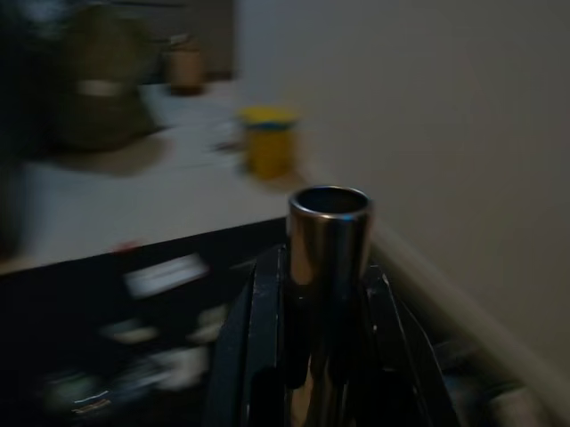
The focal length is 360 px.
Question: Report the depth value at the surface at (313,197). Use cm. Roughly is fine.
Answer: 8 centimeters

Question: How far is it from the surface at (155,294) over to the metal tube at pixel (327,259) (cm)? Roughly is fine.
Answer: 89 centimeters

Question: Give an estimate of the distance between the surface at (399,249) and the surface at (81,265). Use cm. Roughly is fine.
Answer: 84 centimeters

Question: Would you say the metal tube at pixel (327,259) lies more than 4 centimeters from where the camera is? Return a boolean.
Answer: true

